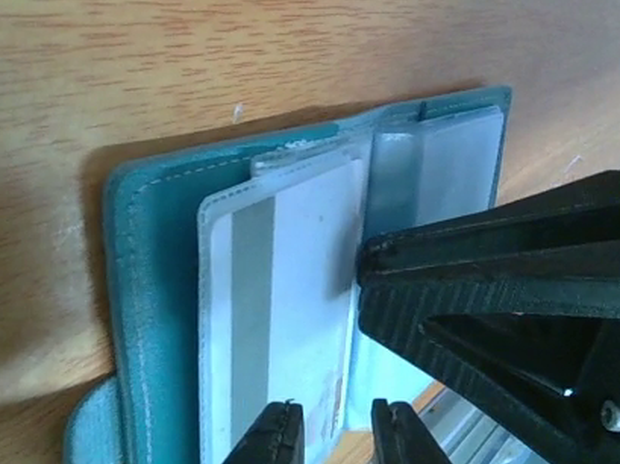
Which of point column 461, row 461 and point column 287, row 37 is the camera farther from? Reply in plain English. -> That's point column 461, row 461.
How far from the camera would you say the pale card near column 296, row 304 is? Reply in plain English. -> Estimated at 13.4 cm.
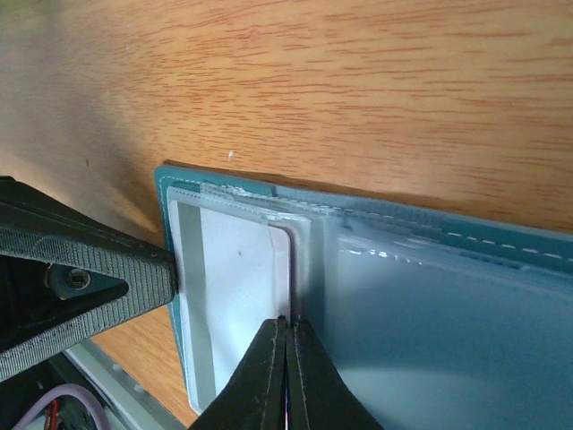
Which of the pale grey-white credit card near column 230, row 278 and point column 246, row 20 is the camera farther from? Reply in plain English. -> That's the pale grey-white credit card near column 230, row 278.
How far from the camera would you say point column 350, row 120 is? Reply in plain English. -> Estimated at 7.8 cm.
